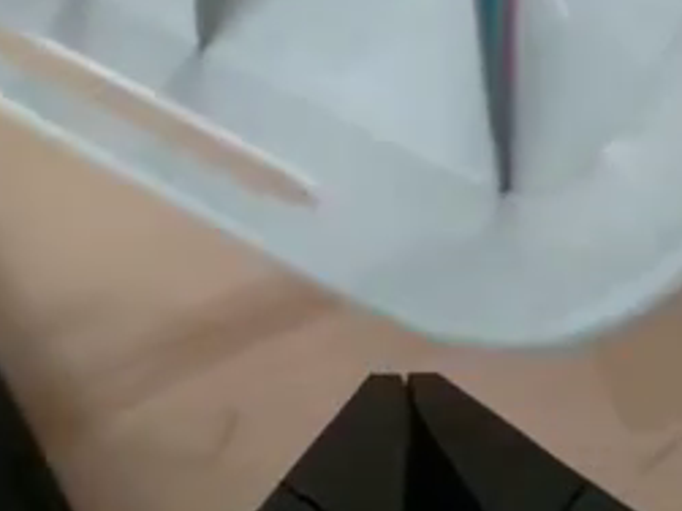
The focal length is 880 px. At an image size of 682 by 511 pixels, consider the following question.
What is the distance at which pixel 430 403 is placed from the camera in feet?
0.310

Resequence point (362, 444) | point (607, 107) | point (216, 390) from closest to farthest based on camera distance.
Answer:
point (362, 444)
point (607, 107)
point (216, 390)

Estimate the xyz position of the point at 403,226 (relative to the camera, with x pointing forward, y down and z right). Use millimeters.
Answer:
(178, -6, 12)

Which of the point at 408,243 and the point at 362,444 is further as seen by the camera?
the point at 408,243

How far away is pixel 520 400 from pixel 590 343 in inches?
0.74

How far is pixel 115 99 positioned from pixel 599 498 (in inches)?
5.71

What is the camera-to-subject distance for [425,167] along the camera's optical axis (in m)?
0.182

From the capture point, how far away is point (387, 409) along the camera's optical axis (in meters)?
0.094

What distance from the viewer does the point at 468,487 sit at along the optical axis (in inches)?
2.93

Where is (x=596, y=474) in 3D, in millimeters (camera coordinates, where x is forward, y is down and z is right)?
(184, 45, 53)

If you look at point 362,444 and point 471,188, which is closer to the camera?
point 362,444

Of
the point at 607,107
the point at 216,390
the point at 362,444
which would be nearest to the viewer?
the point at 362,444

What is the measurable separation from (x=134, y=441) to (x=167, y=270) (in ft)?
0.142

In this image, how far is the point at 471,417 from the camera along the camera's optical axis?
9.1cm

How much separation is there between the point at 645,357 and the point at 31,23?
14.4 centimetres

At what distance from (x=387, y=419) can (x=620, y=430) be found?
4.22 inches

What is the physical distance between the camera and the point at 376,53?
17.9 centimetres

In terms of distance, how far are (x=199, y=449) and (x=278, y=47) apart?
0.093 m

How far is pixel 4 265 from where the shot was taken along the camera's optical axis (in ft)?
0.675

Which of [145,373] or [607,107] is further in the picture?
[145,373]

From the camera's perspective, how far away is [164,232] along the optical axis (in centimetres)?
19.5

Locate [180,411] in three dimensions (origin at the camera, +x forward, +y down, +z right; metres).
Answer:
(0.203, 0.036, -0.037)

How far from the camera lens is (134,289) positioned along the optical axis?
0.654 ft
